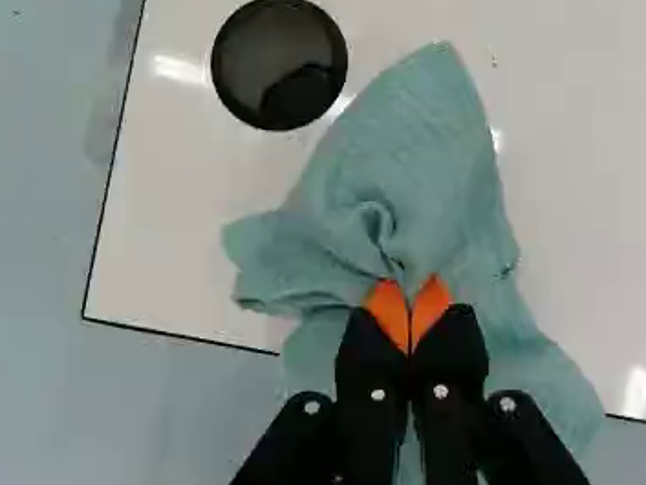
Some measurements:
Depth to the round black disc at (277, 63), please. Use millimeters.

Looks like 293mm.

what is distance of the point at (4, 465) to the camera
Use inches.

49.0in from the camera.

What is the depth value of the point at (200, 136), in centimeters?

Around 30.7cm.

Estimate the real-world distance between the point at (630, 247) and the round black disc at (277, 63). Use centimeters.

Roughly 26.2cm in a straight line.

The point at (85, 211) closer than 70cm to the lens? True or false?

false

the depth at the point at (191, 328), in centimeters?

Roughly 31.4cm.

